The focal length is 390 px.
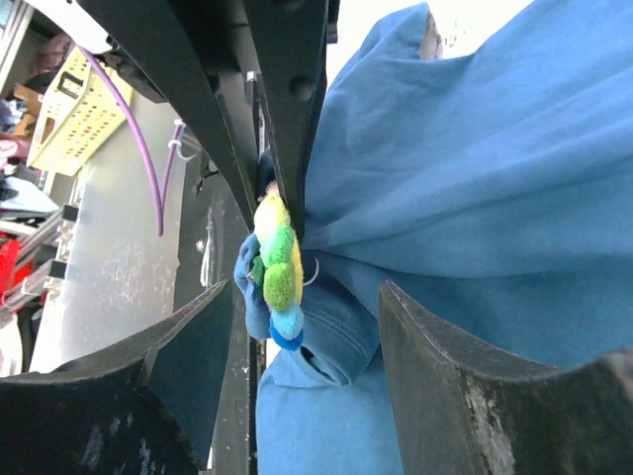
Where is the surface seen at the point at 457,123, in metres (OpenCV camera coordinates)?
(0.085, -0.072, 0.237)

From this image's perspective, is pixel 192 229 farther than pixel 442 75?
Yes

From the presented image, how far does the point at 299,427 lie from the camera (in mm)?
270

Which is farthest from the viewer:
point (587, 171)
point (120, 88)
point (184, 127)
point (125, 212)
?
point (120, 88)

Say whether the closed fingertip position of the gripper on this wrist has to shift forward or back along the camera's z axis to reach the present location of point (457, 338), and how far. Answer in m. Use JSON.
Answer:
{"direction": "back", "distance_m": 0.061}

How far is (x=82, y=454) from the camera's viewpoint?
0.194 feet

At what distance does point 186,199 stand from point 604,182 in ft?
1.393

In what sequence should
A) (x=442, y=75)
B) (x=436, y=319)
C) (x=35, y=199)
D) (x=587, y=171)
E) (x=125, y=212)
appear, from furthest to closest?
(x=35, y=199), (x=125, y=212), (x=442, y=75), (x=587, y=171), (x=436, y=319)

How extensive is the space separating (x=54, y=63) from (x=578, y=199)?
2851 millimetres

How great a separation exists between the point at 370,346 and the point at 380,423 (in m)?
0.049

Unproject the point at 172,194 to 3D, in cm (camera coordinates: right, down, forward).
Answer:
(-19.3, -6.0, 50.8)

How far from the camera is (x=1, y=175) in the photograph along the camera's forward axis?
166.3cm

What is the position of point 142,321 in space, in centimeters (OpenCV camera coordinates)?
(-21.3, 9.7, 46.4)

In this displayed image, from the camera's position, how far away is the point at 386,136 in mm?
239

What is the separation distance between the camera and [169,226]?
0.489m

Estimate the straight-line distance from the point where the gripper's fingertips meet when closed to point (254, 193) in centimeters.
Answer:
4.5

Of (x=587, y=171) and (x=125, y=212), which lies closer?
(x=587, y=171)

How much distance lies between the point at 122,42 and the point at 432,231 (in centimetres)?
14.6

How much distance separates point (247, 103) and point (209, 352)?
0.324 feet

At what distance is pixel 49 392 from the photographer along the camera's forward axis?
4.9cm

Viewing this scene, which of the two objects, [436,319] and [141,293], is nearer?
[436,319]

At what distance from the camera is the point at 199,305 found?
117 mm

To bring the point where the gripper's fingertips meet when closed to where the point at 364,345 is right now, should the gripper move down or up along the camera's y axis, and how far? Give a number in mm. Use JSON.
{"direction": "down", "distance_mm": 42}

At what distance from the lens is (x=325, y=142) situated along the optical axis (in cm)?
23.5

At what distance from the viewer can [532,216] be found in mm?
185

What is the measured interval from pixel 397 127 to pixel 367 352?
0.139 m

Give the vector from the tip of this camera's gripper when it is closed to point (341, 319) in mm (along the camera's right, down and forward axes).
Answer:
(18, 25, 72)
